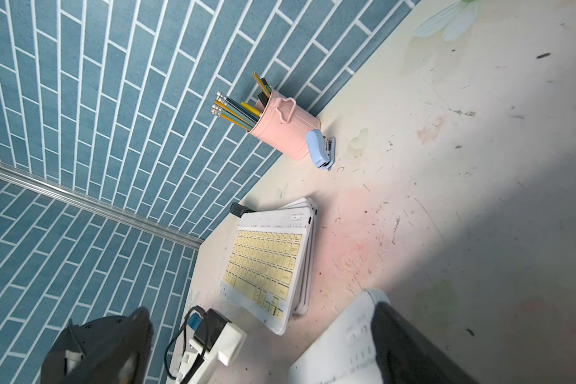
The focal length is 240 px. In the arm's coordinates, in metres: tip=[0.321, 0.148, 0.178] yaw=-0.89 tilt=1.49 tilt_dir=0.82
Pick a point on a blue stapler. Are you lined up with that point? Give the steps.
Blue stapler: pixel (320, 144)
Going straight down, the gripper lands: below the image
Error right in the image ~ -0.024 m
Error up in the image ~ 0.290 m
Image right, in the arm's axes = (cos(yaw), sin(yaw)) = (cos(-0.89), sin(-0.89)) = (0.629, -0.777)
Image up, in the arm's axes = (-sin(yaw), cos(yaw)) = (0.777, 0.629)
Move = error right * image right + error up * image up = -0.024 * (0.629, -0.777) + 0.290 * (0.777, 0.629) = (0.210, 0.201) m
Goal = tip + move = (0.321, 0.148) + (0.210, 0.201) = (0.531, 0.349) m
Length of the move = sqrt(0.210**2 + 0.201**2) = 0.291 m
Lined up (within 0.02 m)? 0.291 >= 0.02, so no
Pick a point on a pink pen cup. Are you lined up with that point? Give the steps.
Pink pen cup: pixel (284, 124)
Going straight down, the gripper lands: below the image
Error right in the image ~ -0.051 m
Error up in the image ~ 0.360 m
Image right, in the arm's axes = (cos(yaw), sin(yaw)) = (cos(-0.89), sin(-0.89)) = (0.629, -0.777)
Image up, in the arm's axes = (-sin(yaw), cos(yaw)) = (0.777, 0.629)
Move = error right * image right + error up * image up = -0.051 * (0.629, -0.777) + 0.360 * (0.777, 0.629) = (0.248, 0.266) m
Goal = tip + move = (0.321, 0.148) + (0.248, 0.266) = (0.569, 0.414) m
Length of the move = sqrt(0.248**2 + 0.266**2) = 0.364 m
Lined up (within 0.02 m)? 0.364 >= 0.02, so no
